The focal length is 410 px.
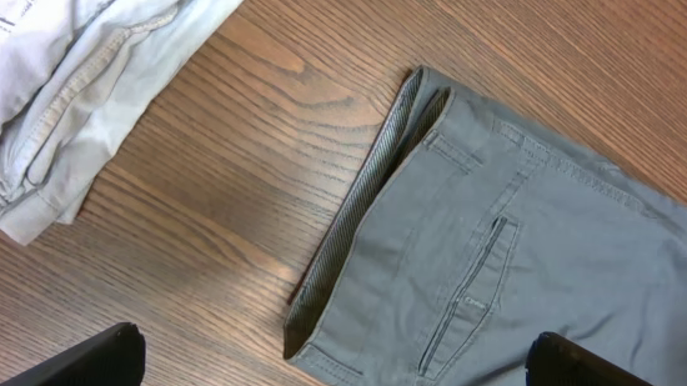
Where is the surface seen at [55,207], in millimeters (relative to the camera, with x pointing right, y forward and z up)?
(-168, 233, -9)

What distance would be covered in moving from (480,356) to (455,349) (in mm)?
24

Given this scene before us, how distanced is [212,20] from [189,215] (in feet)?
0.41

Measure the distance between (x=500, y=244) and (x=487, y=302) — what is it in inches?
1.90

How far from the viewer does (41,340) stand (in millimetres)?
251

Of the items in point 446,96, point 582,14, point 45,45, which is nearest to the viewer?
point 45,45

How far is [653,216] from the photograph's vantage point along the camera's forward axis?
35.1 cm

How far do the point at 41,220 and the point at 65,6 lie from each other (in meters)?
0.12

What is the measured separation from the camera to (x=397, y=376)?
0.31 m

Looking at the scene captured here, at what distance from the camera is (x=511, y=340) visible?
331 millimetres

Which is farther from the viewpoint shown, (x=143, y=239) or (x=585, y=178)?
(x=585, y=178)

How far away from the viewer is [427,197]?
303 millimetres

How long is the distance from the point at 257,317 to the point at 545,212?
0.24 meters

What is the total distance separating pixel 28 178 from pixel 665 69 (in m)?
0.47

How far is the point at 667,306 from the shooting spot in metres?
0.36

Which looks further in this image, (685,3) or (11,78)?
(685,3)

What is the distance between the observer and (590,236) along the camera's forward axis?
1.107ft

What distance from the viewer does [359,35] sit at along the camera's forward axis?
0.28m

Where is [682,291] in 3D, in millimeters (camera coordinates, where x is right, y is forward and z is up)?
(309, 367, -90)

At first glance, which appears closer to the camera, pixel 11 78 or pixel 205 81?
pixel 11 78

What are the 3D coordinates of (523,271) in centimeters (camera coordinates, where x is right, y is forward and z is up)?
(14.6, 32.7, -6.4)

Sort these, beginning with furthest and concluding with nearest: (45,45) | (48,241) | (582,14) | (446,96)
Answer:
(582,14) > (446,96) > (48,241) > (45,45)

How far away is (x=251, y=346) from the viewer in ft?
0.93
